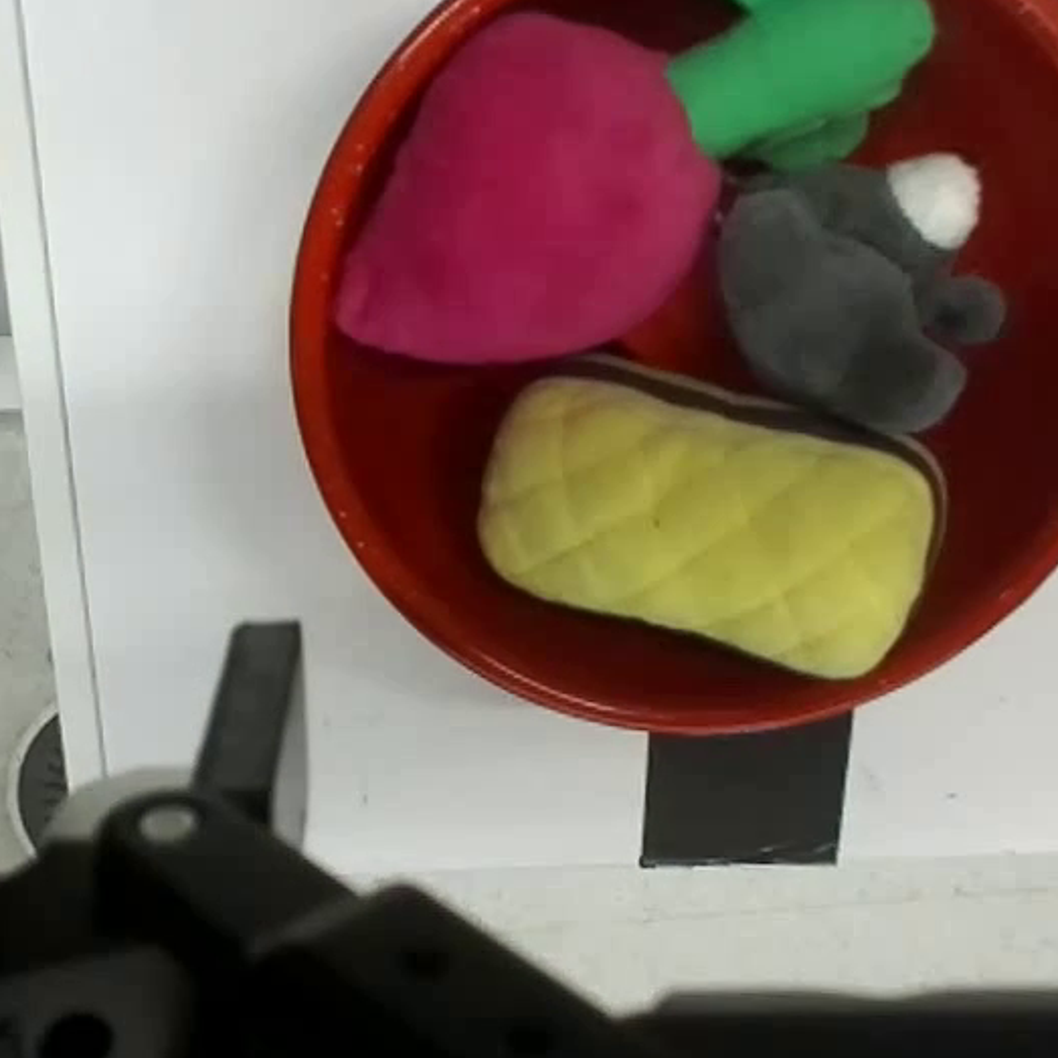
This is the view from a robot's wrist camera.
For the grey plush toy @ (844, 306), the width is 5 centimetres.
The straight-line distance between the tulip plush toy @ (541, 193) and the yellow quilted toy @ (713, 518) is 7 centimetres.
